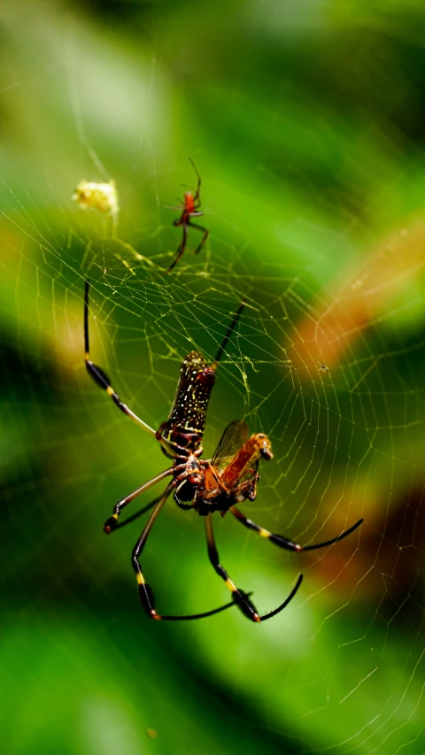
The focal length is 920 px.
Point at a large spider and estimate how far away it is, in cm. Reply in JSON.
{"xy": [201, 476], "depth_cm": 22.8}
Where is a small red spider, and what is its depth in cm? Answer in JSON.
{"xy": [186, 218], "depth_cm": 24.6}
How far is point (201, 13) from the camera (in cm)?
25.8
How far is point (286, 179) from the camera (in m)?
0.250
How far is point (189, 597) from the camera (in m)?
0.245
